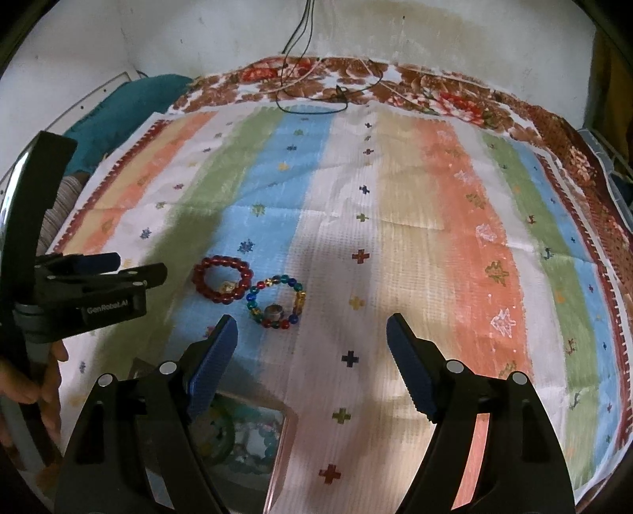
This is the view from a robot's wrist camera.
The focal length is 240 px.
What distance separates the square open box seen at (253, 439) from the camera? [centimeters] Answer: ~16.7 centimeters
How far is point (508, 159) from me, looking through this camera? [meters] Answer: ~0.412 meters
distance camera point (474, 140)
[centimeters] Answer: ~44.8 centimeters
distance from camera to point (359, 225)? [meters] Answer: ~0.300 meters
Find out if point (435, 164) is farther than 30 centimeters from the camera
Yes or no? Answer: Yes
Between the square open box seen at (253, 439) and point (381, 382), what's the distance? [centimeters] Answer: ~12.8 centimeters
